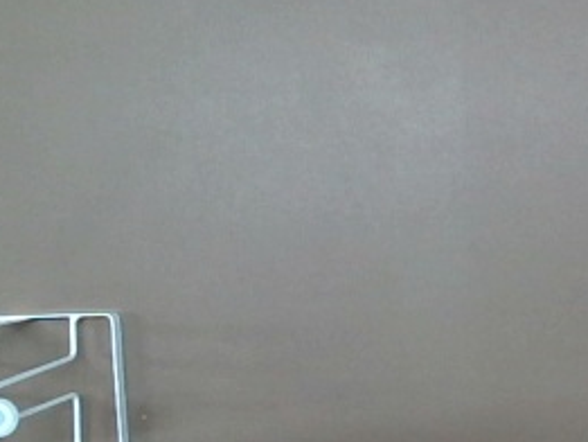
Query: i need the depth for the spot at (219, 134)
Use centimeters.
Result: About 59.7 cm
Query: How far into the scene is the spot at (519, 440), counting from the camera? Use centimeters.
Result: About 57.1 cm
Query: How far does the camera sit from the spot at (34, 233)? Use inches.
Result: About 24.1 in
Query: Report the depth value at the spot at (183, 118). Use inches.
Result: About 23.6 in
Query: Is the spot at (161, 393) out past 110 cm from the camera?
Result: Nope
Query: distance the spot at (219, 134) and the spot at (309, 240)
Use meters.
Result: About 0.090 m
